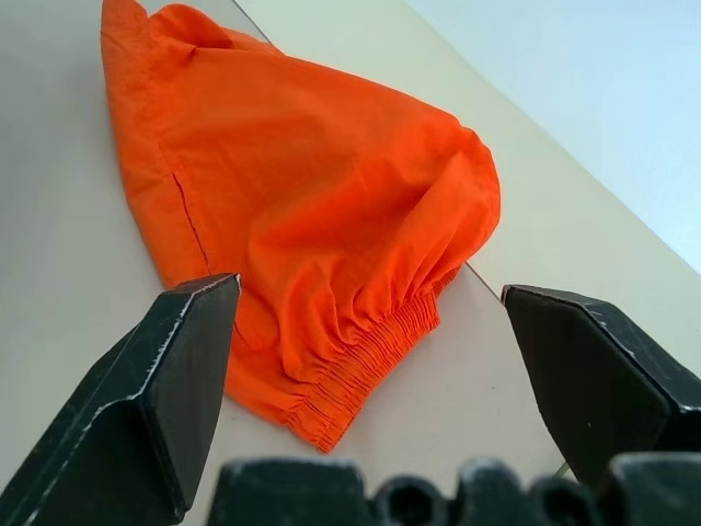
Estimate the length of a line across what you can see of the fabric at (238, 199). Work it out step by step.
True size ≈ 23.9 cm
Edge pixels: (114, 129), (436, 311)
Size in pixels = √((436 - 114)² + (311 - 129)²) = 370 px
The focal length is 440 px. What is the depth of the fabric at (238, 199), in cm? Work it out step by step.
Depth = focal length × true size / size in pixels = 440 × 23.9 / 370 = 28.4 cm
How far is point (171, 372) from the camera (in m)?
0.063
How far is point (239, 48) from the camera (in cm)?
30.3
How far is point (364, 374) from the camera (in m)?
0.231
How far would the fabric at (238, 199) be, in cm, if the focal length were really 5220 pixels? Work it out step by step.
Depth = focal length × true size / size in pixels = 5220 × 23.9 / 370 = 337.2 cm
